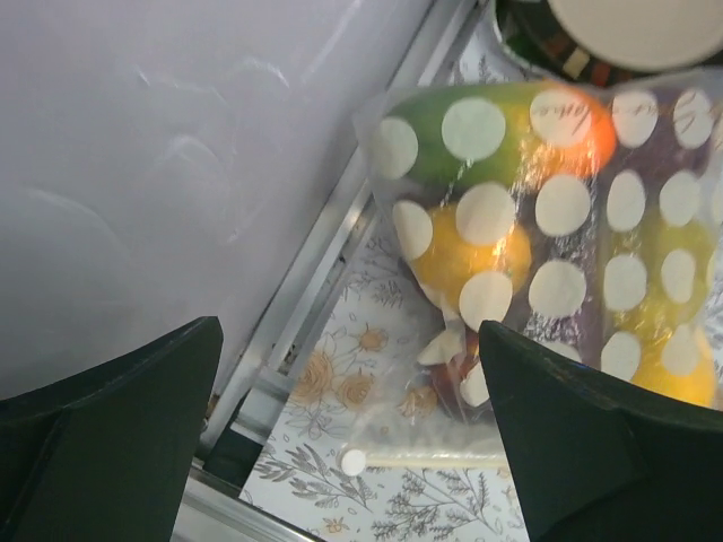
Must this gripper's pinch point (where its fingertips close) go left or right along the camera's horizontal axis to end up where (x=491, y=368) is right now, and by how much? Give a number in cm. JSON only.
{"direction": "right", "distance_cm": 4.4}

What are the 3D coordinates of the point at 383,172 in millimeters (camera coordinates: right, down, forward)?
(16, -53, 228)

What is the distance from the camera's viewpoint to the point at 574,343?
22.6 cm

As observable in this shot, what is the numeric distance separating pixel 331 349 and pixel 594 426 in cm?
24.6

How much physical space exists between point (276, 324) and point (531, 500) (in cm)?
24.2

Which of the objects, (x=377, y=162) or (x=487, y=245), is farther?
(x=377, y=162)

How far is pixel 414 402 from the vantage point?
253 mm

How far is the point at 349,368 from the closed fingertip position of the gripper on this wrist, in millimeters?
174

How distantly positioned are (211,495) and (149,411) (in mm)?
255

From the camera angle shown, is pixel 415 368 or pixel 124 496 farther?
pixel 415 368

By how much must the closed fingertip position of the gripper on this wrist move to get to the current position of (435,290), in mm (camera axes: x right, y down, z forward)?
(43, -10, 72)

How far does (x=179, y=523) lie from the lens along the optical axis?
12.34 inches

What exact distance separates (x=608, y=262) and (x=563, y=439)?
16.3cm

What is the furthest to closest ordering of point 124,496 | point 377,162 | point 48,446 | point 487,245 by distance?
point 377,162 > point 487,245 > point 124,496 > point 48,446

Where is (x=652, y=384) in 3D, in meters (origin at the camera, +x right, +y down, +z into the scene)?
(0.166, 0.060, 0.242)

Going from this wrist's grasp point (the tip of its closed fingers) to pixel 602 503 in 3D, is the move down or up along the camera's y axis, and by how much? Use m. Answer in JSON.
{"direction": "down", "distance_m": 0.022}

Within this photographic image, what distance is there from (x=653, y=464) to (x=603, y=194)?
0.185 m

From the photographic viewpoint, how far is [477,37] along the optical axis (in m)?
0.323

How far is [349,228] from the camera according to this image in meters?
0.324

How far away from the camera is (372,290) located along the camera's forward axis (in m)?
0.318

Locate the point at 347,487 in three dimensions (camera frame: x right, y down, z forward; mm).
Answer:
(-4, 152, 316)

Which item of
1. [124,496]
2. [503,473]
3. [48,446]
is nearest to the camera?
[48,446]

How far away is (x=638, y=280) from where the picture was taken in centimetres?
23.0

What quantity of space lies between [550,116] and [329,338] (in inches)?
7.74

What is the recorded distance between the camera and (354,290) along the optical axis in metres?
0.318

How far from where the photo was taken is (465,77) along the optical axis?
32.3 cm

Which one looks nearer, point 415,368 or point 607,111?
point 607,111
